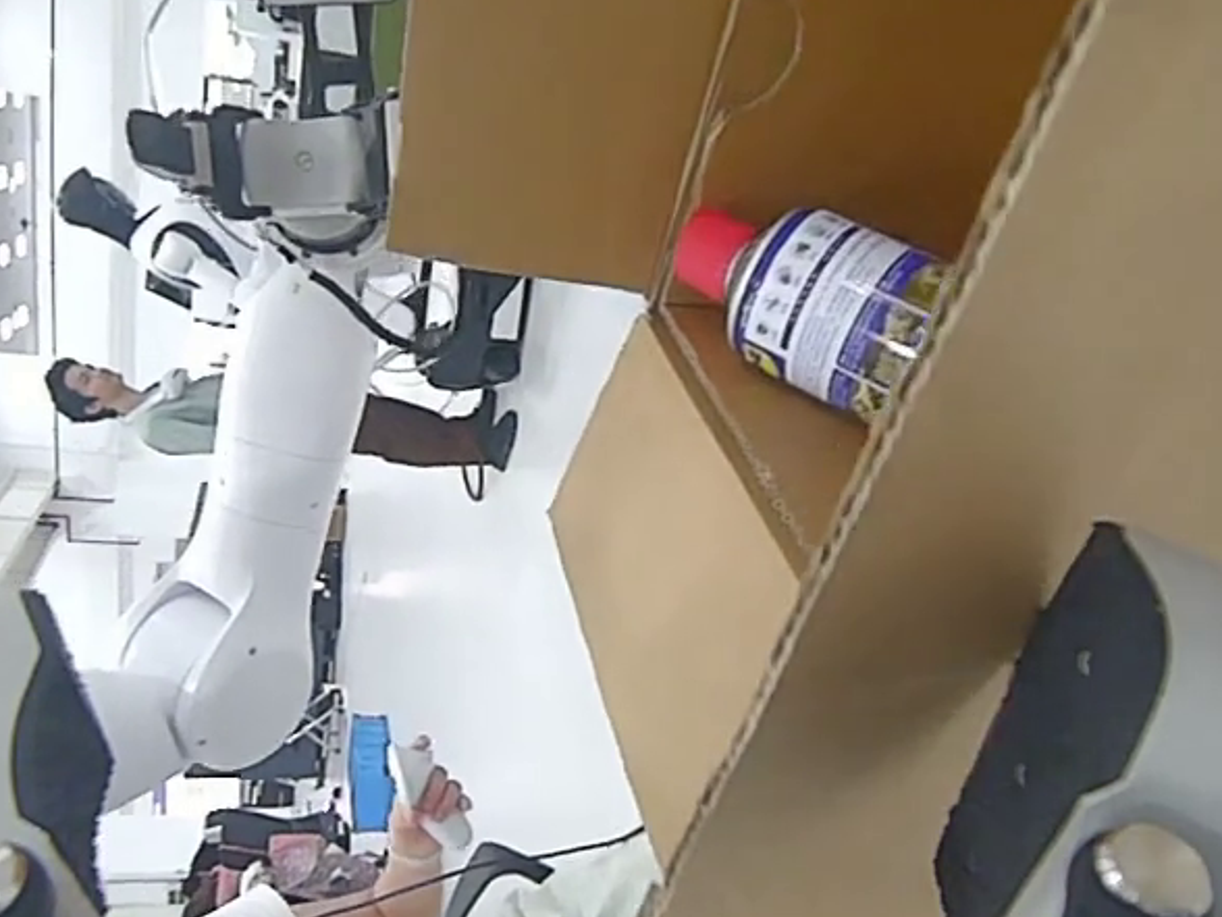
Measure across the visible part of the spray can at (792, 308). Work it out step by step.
Actual size ≈ 6.3 cm
Opposite edges: (765, 372), (834, 214)
Size in the image = √((834 − 765)² + (372 − 214)²) = 172 px
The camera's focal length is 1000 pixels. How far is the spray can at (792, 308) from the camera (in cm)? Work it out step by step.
Distance = focal length × actual size ÷ size in the image = 1000 × 6.3 ÷ 172 = 36.6 cm
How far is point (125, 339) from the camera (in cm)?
660.0
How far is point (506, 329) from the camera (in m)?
3.34
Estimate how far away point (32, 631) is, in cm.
10.5
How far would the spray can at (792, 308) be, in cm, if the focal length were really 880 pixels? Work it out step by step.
Distance = focal length × actual size ÷ size in the image = 880 × 6.3 ÷ 172 = 32.2 cm
